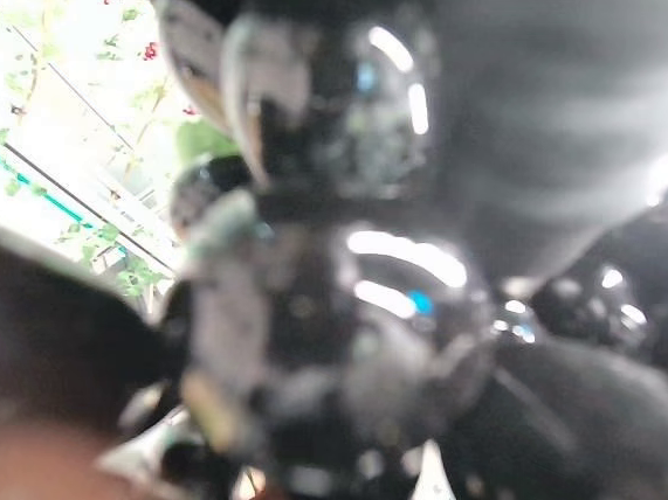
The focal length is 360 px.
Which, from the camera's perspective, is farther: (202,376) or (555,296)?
(555,296)

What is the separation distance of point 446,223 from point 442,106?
20mm

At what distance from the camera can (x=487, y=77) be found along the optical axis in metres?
0.061

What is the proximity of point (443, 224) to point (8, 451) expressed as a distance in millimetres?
75

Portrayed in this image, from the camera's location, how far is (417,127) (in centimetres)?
6.4

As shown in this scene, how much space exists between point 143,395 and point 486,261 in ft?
0.238

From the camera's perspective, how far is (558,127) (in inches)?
2.46

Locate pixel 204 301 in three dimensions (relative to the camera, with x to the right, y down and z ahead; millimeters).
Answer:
(-23, 9, 64)

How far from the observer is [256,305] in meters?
0.061

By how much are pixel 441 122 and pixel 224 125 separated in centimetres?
4.2

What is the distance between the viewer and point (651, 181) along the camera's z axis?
0.232ft

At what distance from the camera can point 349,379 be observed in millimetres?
59

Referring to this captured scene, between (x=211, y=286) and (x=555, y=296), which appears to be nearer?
(x=211, y=286)

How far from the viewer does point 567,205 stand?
69 mm

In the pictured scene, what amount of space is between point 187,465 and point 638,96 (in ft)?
0.345

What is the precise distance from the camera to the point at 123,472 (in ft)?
0.203

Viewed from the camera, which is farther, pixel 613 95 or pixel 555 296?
pixel 555 296

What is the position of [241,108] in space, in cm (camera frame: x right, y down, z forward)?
(-1.6, -2.4, 6.5)

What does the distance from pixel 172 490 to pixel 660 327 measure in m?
0.116

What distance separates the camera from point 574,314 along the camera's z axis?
89 mm

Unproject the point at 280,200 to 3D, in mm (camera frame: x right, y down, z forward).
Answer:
(-9, -8, 64)
